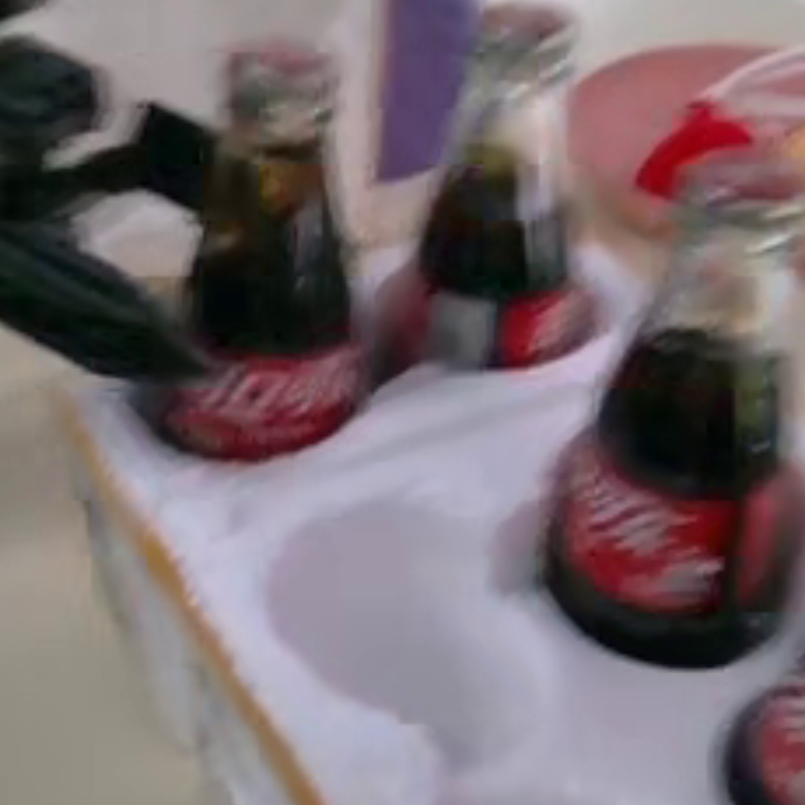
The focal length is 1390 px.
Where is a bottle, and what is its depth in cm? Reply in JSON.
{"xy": [684, 512], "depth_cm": 31.2}
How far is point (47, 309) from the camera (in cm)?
35.6
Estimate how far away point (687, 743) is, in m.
0.31
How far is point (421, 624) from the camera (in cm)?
34.6
